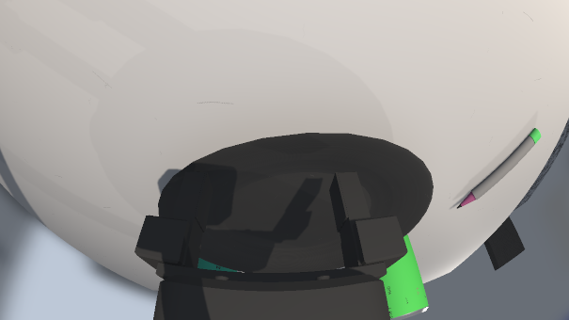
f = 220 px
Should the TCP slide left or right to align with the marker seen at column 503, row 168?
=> In the photo, the marker seen at column 503, row 168 is found to the right of the gripper.
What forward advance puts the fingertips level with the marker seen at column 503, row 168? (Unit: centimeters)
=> The forward distance from the fingertips along the gripper's axis to the marker seen at column 503, row 168 is 1.7 cm.
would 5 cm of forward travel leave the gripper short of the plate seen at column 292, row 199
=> nope
